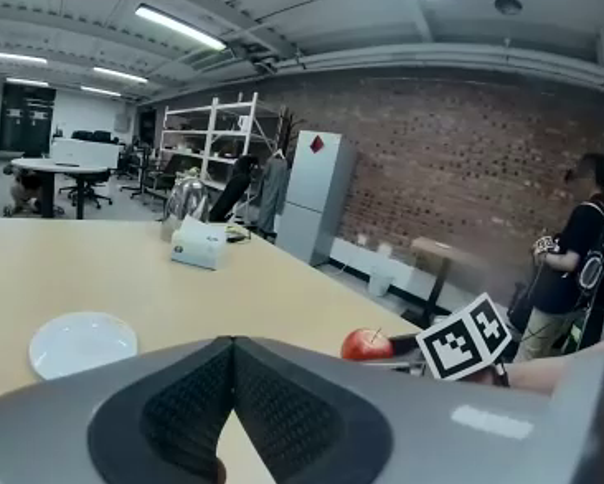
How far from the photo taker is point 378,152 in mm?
2904

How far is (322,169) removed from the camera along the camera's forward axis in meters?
2.704

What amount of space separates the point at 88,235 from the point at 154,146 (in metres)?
4.557

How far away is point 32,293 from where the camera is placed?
275mm

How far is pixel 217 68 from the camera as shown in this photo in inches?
137.01

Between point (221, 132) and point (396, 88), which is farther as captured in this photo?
point (221, 132)

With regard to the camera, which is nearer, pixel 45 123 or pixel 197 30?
pixel 197 30

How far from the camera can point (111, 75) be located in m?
3.470

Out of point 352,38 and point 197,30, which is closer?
point 197,30

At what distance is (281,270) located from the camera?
2.512 ft

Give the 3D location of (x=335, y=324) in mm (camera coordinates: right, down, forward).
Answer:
(78, 181, 559)

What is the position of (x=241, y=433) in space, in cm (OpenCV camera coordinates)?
(-5.8, 23.1, 25.7)

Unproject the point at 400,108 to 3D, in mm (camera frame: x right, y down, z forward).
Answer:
(1189, -1479, 2681)

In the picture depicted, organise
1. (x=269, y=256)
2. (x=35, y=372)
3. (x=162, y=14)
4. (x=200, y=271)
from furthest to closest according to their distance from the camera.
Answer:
(x=162, y=14) > (x=269, y=256) > (x=200, y=271) > (x=35, y=372)

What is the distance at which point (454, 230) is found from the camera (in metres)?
2.553

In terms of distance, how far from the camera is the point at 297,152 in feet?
9.232

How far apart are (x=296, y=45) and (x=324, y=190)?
7.436ft

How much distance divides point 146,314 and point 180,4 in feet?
11.517

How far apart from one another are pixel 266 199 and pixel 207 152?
1470mm

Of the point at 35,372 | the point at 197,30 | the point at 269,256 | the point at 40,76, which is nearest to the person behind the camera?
the point at 35,372

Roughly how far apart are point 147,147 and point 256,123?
2288 mm

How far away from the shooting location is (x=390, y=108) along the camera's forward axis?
8.996 feet

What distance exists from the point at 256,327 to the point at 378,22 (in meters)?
3.235
